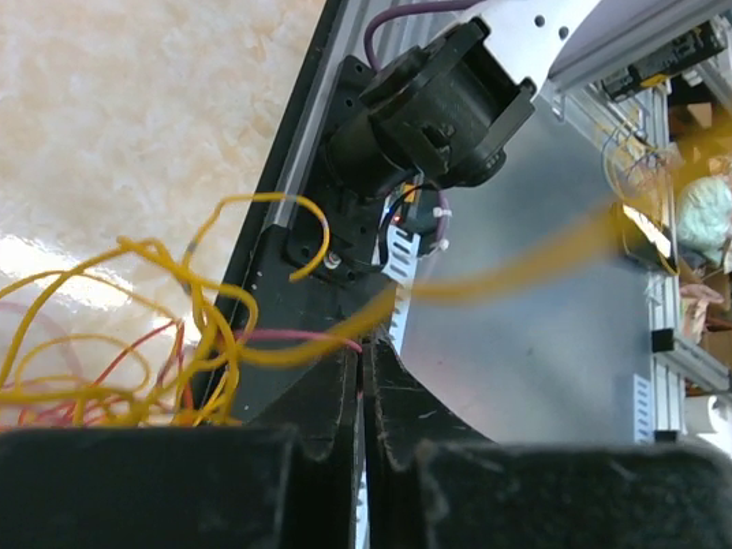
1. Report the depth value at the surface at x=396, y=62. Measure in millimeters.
Approximately 323 millimeters
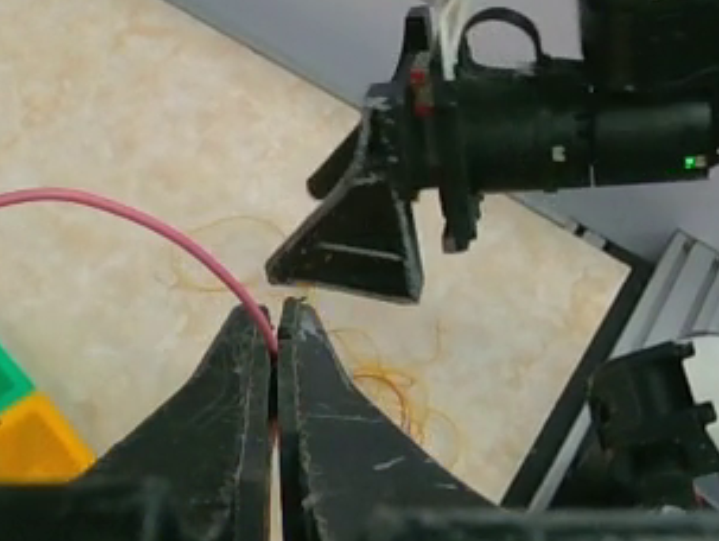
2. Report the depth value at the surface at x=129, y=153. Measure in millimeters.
Approximately 838 millimeters
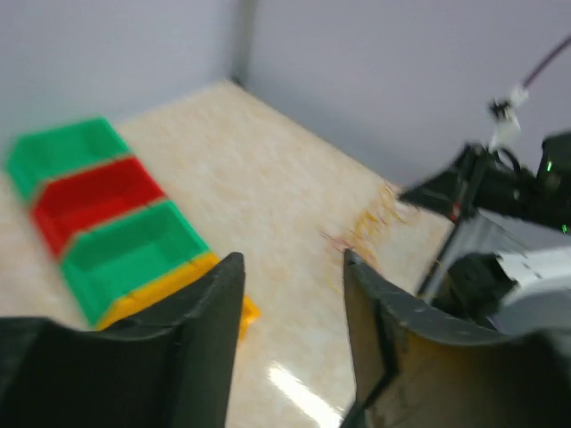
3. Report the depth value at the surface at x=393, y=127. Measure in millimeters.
Approximately 816 millimeters
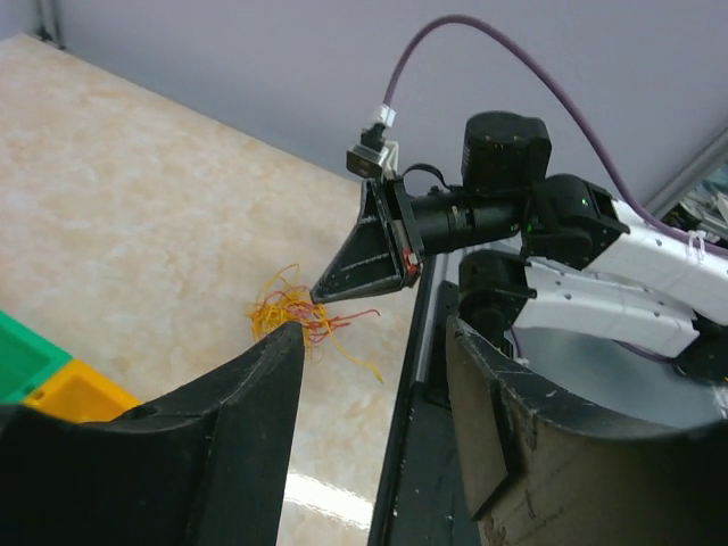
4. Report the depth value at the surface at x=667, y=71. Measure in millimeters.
Approximately 587 millimeters
